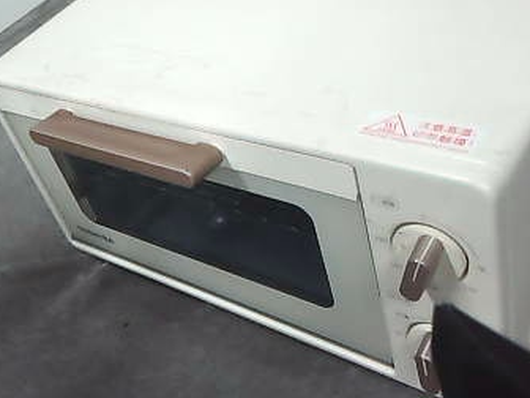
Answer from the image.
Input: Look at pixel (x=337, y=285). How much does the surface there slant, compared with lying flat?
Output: ~90 degrees.
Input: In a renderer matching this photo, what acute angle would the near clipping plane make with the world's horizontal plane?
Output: ~49 degrees.
